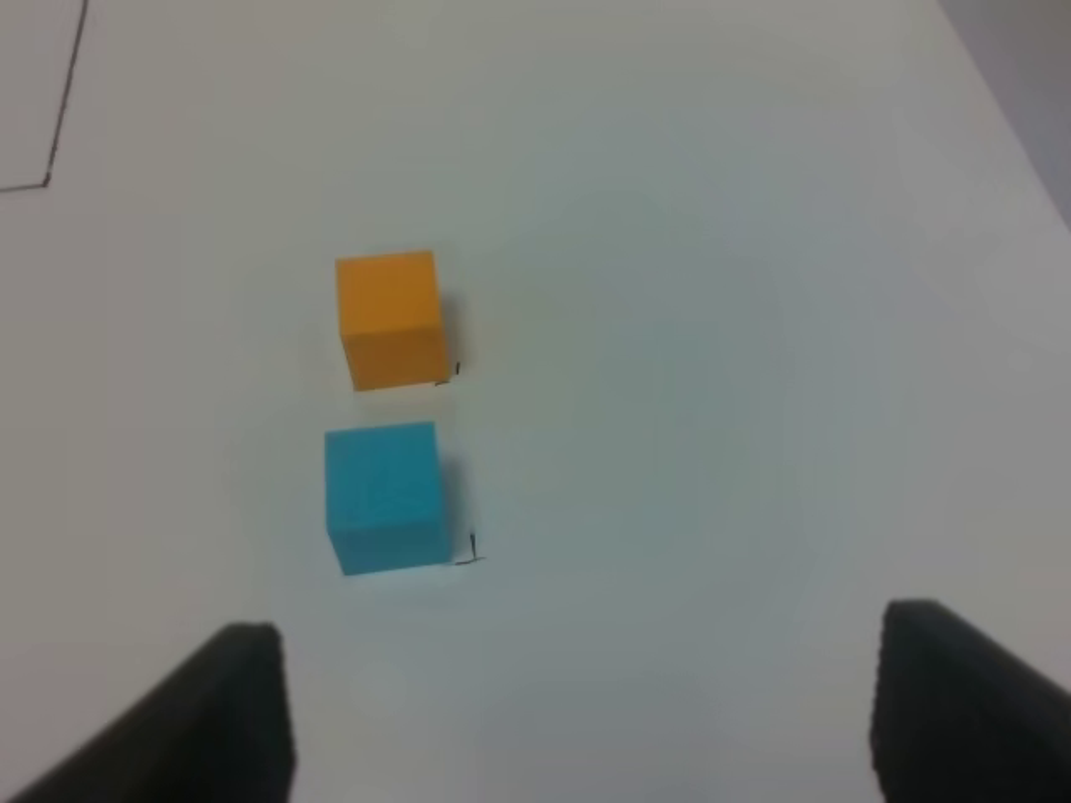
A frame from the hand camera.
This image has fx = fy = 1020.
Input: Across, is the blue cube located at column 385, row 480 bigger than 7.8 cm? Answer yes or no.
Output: no
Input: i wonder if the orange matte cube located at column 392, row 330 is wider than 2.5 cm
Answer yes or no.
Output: yes
